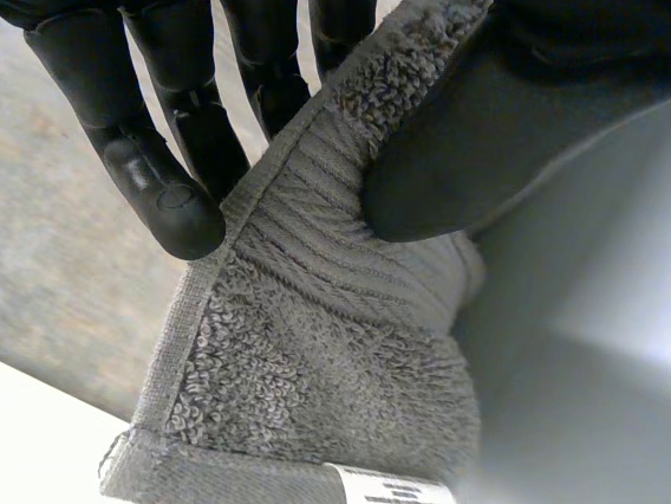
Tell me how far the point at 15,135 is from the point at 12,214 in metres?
0.109

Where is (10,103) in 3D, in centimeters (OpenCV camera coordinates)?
(-44.2, -20.2, 61.6)

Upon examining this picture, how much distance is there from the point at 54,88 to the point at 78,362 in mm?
396

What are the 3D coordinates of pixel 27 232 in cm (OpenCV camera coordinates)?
(-43.5, -2.8, 64.0)

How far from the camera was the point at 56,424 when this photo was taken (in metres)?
0.594

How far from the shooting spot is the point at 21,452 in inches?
20.40

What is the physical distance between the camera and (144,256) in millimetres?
691

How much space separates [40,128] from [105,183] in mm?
110

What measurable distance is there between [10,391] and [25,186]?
280mm

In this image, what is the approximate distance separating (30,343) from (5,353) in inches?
1.35

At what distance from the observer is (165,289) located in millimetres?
706

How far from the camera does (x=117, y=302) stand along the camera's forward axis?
0.687 m

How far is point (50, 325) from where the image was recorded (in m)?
0.662

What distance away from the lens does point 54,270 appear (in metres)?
0.655

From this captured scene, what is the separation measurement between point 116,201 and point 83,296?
14.9 centimetres

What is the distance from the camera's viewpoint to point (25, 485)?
485 mm

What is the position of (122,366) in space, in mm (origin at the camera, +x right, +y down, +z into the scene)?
(-329, 176, 699)

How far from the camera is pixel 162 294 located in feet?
2.313
